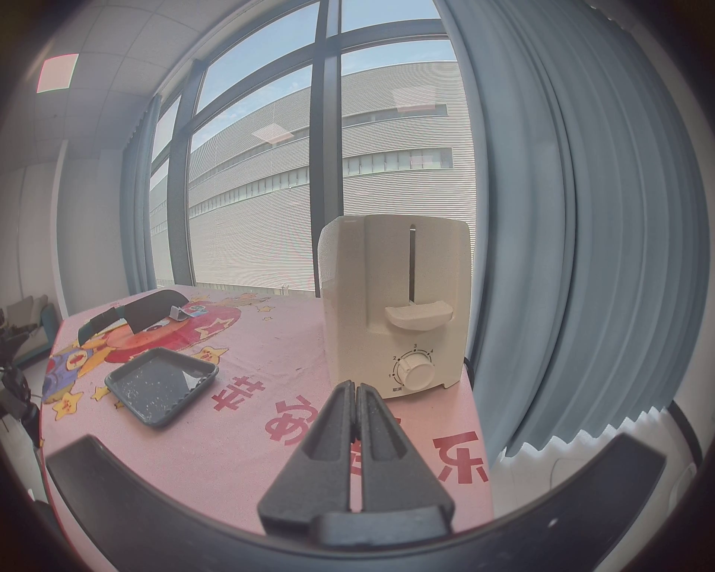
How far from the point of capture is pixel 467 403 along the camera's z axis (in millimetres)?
137

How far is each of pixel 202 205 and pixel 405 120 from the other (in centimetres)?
129.7

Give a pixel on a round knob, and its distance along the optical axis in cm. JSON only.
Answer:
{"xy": [413, 369], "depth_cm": 12.8}

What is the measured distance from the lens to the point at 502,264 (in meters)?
0.40

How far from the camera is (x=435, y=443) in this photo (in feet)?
0.34

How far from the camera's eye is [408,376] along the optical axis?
128mm

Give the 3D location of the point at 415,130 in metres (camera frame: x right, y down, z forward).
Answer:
(0.209, -0.554, 0.554)

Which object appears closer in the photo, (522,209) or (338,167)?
(522,209)

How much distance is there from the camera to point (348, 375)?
0.14 meters

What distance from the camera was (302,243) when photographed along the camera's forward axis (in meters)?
0.82

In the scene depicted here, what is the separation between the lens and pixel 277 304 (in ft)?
1.40

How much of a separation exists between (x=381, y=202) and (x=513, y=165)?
17.80 inches

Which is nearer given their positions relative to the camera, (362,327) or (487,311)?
(362,327)

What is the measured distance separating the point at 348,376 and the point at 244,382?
121mm

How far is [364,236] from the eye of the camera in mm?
122

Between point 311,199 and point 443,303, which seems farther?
point 311,199

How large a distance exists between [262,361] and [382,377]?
154 mm

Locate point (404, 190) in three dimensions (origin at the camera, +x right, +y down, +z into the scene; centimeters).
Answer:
(17.3, -34.9, 65.0)
